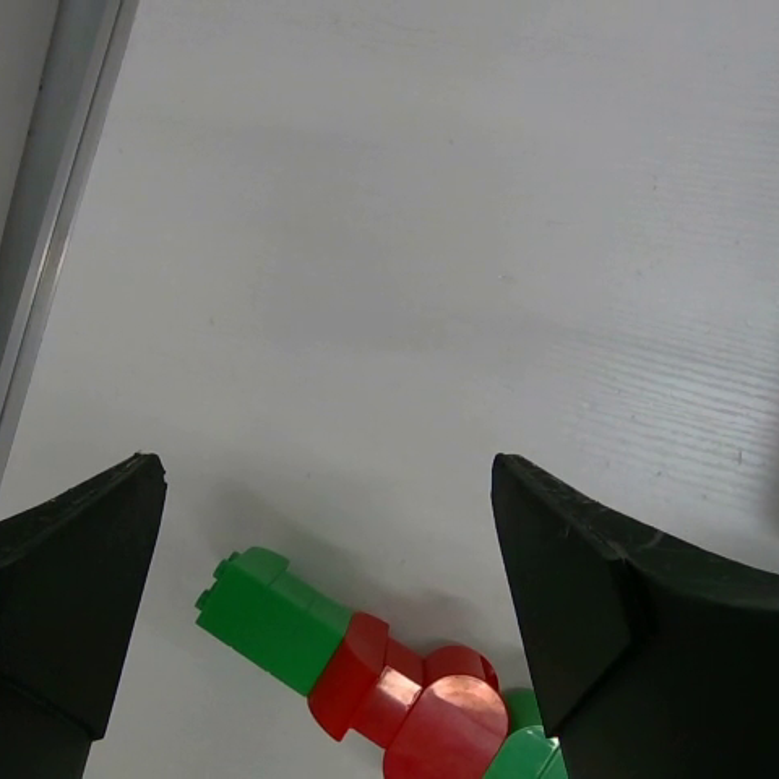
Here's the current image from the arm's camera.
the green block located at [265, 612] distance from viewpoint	0.272 m
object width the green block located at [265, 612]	0.040 m
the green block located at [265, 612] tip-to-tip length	0.062 m
